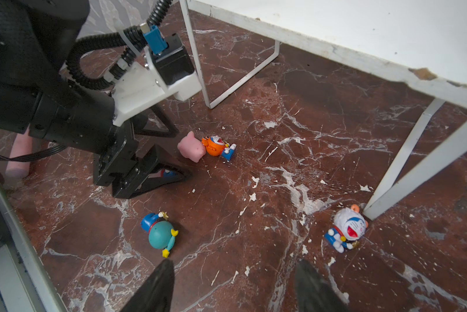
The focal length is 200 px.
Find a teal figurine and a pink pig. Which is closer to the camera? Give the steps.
Teal figurine: at (162, 235), depth: about 22.5 cm
Pink pig: at (191, 147), depth: about 28.9 cm
Depths: 22.5 < 28.9
Closer to the camera: teal figurine
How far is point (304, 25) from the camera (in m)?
0.17
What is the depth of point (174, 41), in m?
0.17
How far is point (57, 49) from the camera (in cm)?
12.2
